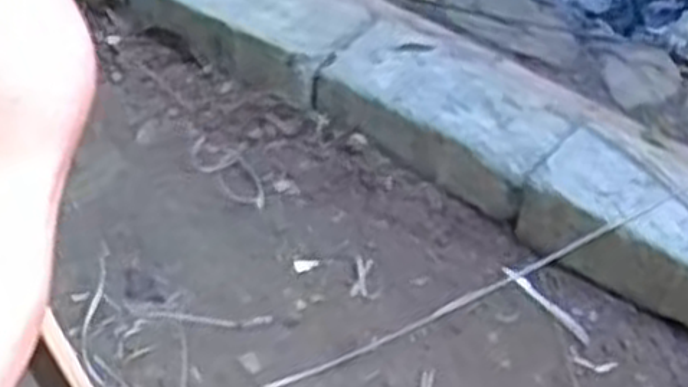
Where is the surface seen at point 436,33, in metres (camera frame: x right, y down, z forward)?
(0.085, -0.146, 1.024)

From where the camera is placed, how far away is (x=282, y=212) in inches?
36.65

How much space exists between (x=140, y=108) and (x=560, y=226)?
377 millimetres

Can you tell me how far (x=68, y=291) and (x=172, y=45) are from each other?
11.37 inches

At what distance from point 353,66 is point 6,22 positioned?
80.0cm

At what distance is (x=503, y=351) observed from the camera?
2.739ft

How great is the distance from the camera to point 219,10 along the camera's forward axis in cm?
99.7

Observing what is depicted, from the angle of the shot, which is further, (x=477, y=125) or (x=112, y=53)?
(x=112, y=53)

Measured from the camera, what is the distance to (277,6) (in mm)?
995

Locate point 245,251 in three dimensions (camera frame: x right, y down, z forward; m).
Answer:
(-0.078, 0.046, 0.902)

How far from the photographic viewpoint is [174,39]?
102.9 cm

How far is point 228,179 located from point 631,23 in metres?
0.531

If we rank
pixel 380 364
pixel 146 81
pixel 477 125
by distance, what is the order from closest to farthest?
pixel 380 364 < pixel 477 125 < pixel 146 81

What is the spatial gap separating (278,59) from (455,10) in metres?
0.193

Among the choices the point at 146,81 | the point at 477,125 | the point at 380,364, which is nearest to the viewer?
the point at 380,364

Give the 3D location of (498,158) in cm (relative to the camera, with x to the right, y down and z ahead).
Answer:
(12.3, -2.8, 88.6)

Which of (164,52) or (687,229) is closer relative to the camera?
(687,229)

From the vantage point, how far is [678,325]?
2.780 feet

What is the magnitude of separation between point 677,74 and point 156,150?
47.2cm

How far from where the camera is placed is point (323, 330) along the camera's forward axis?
2.768 ft

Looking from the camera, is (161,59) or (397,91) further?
(161,59)

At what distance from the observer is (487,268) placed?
35.10 inches

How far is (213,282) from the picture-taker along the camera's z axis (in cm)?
87.8
